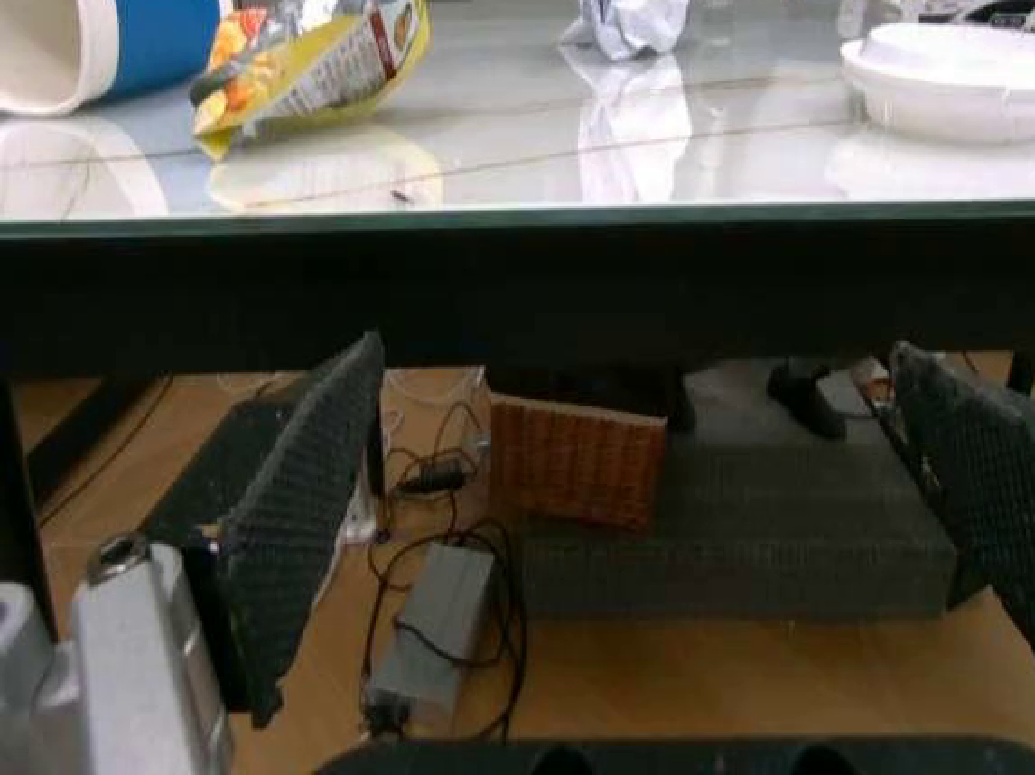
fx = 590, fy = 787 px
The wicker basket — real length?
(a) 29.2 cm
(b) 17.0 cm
(a) 29.2 cm
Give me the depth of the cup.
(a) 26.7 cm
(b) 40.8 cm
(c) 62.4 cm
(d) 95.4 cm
(a) 26.7 cm
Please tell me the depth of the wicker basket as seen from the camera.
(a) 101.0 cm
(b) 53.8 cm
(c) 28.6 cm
(a) 101.0 cm
